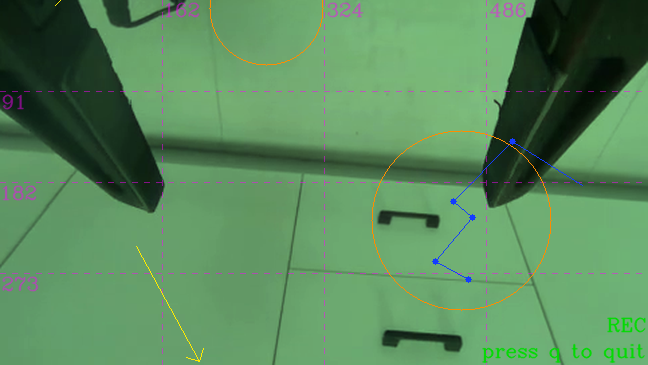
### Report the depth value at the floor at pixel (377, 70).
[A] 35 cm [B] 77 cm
B

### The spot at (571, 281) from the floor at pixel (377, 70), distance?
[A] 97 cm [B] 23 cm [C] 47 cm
C

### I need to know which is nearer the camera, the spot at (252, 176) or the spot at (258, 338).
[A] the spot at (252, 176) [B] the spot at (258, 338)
B

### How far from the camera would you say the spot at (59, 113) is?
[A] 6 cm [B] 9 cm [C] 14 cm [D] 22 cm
B

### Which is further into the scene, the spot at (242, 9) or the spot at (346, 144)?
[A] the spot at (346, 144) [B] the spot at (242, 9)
A

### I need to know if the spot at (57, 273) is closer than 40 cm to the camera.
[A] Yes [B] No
B

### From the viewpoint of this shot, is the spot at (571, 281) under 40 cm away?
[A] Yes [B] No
B

